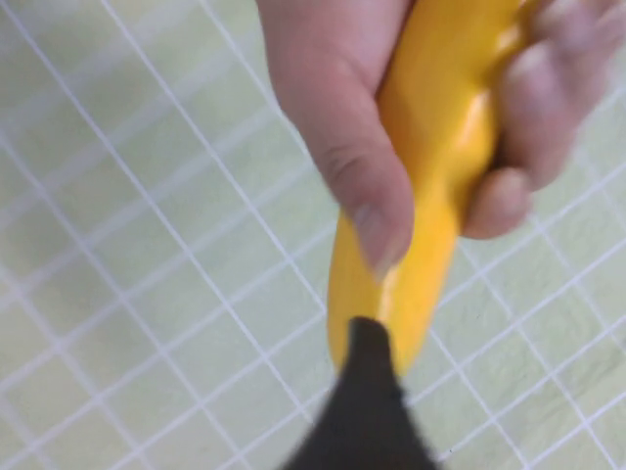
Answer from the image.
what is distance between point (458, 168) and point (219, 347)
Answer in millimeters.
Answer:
243 mm.
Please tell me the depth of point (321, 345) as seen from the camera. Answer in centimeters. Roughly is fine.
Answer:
38 cm.
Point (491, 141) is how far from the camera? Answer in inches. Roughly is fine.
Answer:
7 in.
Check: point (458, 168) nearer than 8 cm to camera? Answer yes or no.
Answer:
No.
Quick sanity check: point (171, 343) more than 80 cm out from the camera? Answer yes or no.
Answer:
No.
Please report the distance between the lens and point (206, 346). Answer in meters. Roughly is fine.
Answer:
0.37 m.
